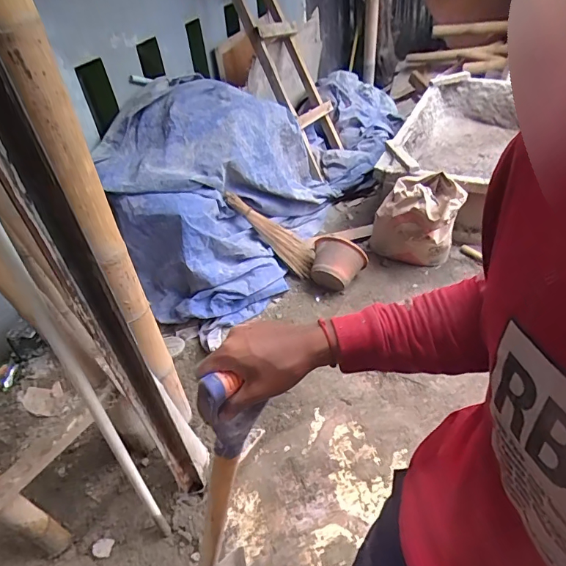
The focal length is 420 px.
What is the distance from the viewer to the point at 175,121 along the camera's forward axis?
1.599 meters

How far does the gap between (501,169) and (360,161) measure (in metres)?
1.879

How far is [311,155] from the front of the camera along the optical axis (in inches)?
80.60

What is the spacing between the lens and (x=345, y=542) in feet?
3.841

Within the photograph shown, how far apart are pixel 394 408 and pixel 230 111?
4.039 feet

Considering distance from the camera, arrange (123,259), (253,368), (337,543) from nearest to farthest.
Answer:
1. (253,368)
2. (123,259)
3. (337,543)

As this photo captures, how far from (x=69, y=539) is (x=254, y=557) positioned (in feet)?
1.706

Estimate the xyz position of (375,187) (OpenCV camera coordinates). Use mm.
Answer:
(472, -491, 2171)

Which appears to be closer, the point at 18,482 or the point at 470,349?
the point at 470,349

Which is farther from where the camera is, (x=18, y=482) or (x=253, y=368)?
(x=18, y=482)

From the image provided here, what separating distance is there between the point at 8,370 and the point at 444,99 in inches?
94.63

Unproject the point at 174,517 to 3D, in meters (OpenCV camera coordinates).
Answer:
(-0.312, 0.674, 1.214)

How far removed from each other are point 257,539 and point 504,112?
2300mm

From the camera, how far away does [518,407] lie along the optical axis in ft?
0.792

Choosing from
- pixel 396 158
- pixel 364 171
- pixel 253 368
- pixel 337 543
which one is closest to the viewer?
pixel 253 368

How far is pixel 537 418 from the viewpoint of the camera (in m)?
0.227

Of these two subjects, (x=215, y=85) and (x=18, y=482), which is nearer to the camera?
(x=18, y=482)

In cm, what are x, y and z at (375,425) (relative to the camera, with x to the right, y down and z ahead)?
(30.3, 46.9, 139.2)

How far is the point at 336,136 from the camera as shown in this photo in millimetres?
2207

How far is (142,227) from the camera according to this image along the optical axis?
1.504 meters

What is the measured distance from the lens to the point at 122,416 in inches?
49.30

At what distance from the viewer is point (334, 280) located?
68.26 inches

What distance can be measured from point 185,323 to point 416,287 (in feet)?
3.134
